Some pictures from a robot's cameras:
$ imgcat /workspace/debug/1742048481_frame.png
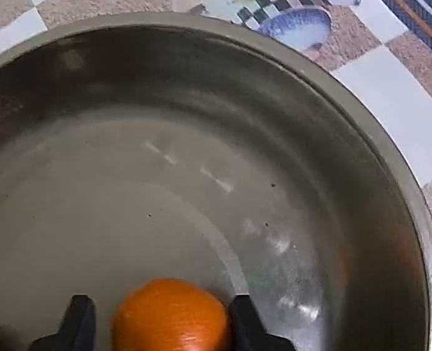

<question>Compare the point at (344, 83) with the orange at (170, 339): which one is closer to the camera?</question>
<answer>The orange at (170, 339)</answer>
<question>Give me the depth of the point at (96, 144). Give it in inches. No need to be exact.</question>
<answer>6 inches</answer>
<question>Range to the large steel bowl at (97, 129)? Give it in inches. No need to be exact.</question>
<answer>6 inches</answer>
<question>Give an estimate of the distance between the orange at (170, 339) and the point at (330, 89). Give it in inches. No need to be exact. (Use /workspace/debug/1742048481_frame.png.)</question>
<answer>4 inches</answer>
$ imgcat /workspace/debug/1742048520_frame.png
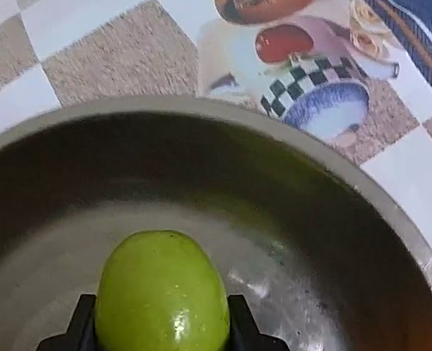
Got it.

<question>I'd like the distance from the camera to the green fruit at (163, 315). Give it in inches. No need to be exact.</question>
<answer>4 inches</answer>
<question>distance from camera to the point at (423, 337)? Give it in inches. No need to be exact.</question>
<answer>4 inches</answer>
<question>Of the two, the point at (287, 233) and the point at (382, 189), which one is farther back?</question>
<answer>The point at (287, 233)</answer>
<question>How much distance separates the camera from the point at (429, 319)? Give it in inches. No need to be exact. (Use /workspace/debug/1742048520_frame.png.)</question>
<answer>4 inches</answer>
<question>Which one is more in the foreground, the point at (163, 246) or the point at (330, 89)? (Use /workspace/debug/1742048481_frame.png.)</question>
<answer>The point at (330, 89)</answer>
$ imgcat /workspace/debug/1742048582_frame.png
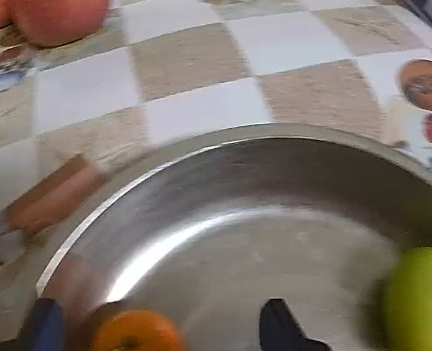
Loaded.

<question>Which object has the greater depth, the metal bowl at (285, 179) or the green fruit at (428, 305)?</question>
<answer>The metal bowl</answer>
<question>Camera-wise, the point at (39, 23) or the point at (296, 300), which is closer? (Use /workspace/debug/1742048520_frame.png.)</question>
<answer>The point at (296, 300)</answer>
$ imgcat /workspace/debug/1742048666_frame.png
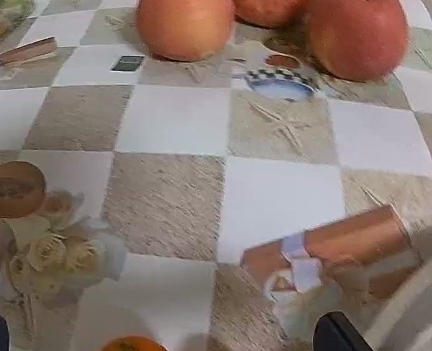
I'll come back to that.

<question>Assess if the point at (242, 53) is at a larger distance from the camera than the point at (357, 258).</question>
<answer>Yes</answer>
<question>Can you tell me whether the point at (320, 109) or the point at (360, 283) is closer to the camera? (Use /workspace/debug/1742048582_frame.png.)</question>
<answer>The point at (360, 283)</answer>
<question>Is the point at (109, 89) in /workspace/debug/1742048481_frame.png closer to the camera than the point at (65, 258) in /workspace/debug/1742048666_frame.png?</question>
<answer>Yes</answer>
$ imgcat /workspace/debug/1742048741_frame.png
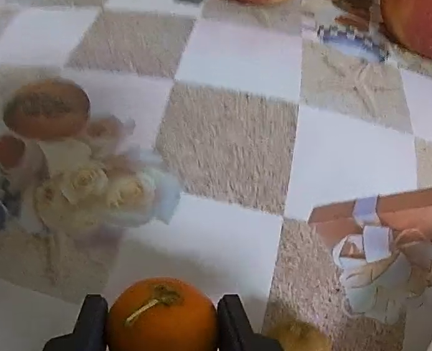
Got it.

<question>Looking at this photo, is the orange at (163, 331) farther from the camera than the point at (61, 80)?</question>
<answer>No</answer>
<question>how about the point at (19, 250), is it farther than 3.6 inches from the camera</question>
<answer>Yes</answer>
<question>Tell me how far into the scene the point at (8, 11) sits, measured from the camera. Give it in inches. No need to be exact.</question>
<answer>9 inches</answer>
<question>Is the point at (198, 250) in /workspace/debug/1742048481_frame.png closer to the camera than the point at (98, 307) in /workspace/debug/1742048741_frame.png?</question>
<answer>No</answer>
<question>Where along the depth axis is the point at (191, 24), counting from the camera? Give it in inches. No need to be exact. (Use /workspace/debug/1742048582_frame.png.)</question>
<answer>10 inches</answer>
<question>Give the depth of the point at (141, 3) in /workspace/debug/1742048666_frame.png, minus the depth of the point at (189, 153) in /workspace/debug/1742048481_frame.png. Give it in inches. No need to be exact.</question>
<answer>4 inches</answer>
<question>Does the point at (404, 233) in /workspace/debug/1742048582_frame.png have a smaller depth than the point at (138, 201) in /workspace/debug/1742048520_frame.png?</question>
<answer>No</answer>
